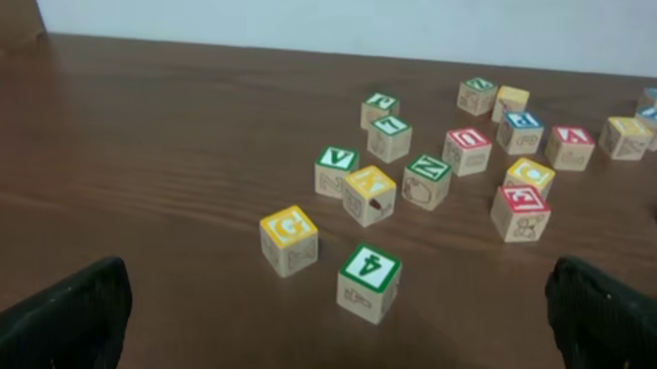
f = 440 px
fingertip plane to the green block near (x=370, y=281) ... 4.7 in
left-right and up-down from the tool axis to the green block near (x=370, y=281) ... Right: 0.8 in, down: 4.8 in
